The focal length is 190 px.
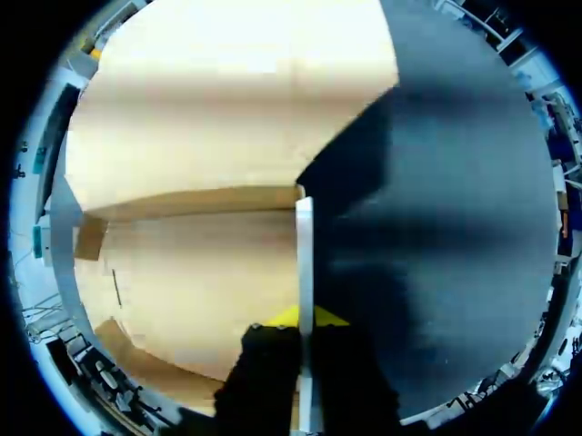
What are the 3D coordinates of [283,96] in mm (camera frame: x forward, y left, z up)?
(105, 14, 93)

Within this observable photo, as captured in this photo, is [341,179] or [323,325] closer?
[323,325]

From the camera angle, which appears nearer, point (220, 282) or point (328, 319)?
point (328, 319)

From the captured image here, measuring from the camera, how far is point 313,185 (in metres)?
0.107

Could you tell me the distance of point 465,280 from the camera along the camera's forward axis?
105 millimetres

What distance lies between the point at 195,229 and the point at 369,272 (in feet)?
0.374

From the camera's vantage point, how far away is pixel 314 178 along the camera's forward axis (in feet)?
0.351

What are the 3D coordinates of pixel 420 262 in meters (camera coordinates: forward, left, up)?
(0.107, -0.076, -0.019)

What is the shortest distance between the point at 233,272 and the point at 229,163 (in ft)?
0.223

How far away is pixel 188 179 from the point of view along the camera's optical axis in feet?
0.356

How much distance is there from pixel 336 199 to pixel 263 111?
7.7 cm

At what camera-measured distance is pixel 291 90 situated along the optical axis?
0.105 metres

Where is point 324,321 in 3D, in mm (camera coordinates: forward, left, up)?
(84, -10, -42)

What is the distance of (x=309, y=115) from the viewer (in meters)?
0.105

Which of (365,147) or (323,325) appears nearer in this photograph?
(323,325)

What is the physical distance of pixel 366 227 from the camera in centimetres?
10.8

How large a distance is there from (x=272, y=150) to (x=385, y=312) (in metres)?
0.126

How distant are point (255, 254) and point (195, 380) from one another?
0.136 meters

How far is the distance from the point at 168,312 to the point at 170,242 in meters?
0.057

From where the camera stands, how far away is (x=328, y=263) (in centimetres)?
10.9

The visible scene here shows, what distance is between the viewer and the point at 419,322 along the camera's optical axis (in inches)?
4.26
